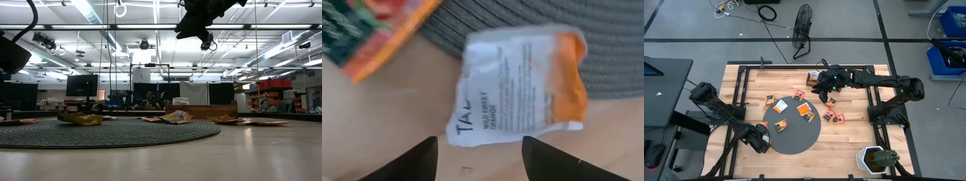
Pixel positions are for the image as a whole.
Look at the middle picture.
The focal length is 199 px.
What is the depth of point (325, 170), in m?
0.12
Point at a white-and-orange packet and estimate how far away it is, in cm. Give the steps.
Position in the image: (520, 82)
Opposite edges: (457, 89), (581, 81)
Size in pixels = √((581 − 457)² + (89 − 81)²) = 124 px
True size ≈ 6.7 cm
Depth = focal length × true size ÷ size in pixels = 199 × 6.7 ÷ 124 = 10.8 cm
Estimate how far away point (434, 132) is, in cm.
11.9
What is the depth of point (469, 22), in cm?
9.4
